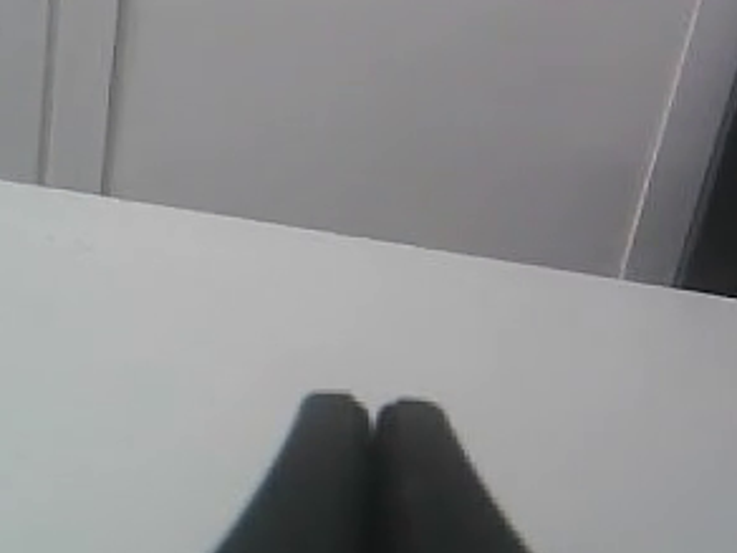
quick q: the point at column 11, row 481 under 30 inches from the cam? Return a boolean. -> true
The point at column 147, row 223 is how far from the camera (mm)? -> Maybe 783 millimetres.
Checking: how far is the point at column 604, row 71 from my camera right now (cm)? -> 95.9 centimetres from the camera.
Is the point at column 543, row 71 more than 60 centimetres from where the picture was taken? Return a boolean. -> true
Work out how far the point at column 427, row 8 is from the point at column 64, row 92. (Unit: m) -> They're about 0.303 metres apart.
